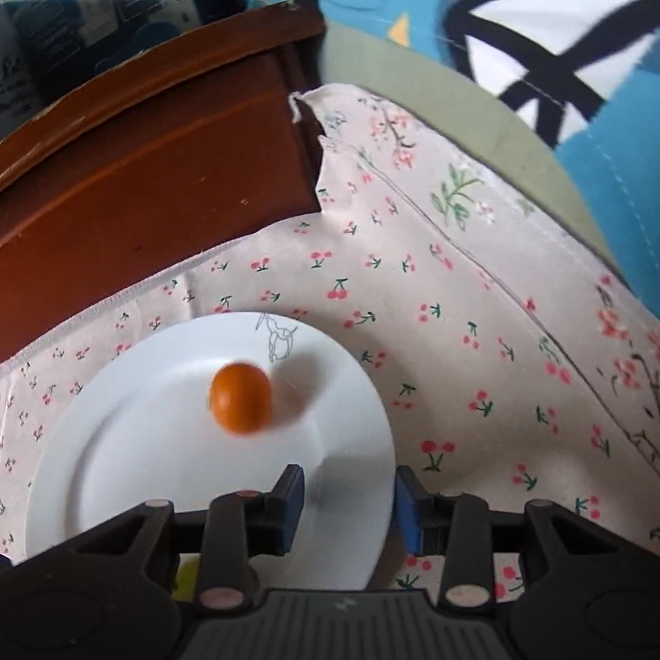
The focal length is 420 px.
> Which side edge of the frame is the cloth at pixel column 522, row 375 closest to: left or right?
right
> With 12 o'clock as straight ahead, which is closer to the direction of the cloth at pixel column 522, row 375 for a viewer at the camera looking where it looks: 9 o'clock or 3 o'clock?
3 o'clock
